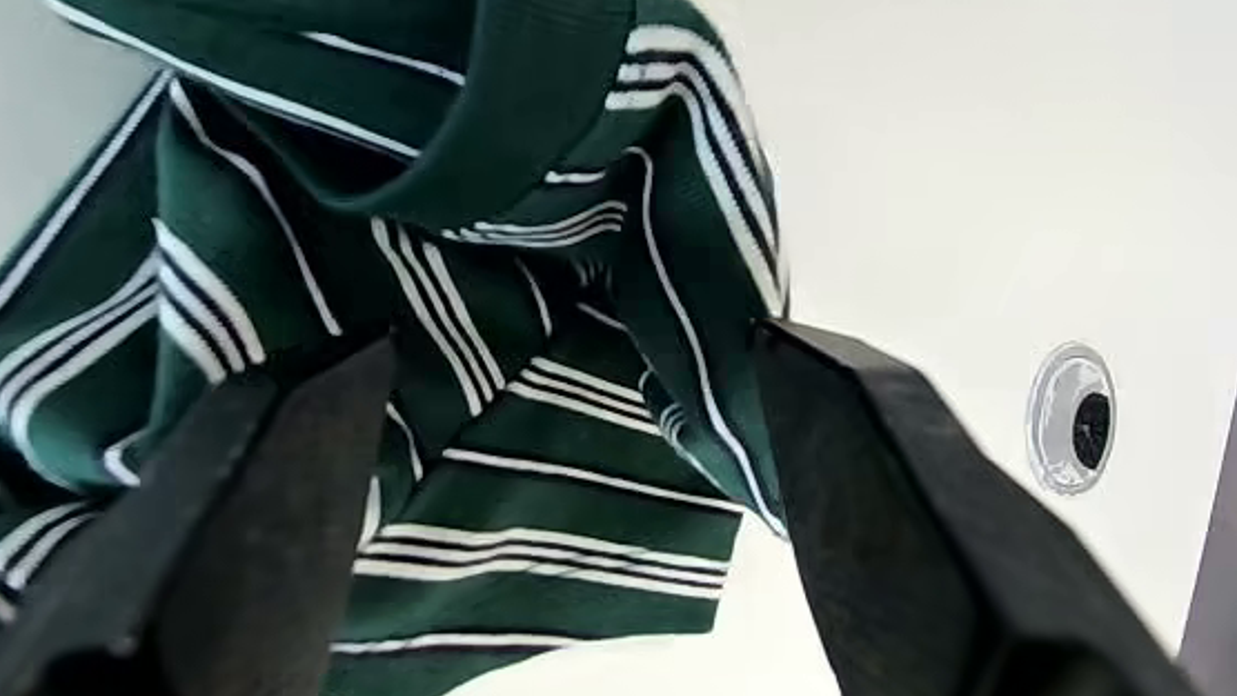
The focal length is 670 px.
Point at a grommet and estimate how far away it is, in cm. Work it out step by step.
Position in the image: (1064, 421)
Edges: (1071, 343), (1071, 494)
Size in the image = 494 - 343 = 151 px
Physical size ~ 6.2 cm
Depth = focal length * physical size / size in the image = 670 * 6.2 / 151 = 27.5 cm
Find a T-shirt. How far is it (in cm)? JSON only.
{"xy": [448, 54], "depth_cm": 8.5}
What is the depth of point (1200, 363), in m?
0.320
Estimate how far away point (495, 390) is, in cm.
12.3
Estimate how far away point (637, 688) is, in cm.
16.6
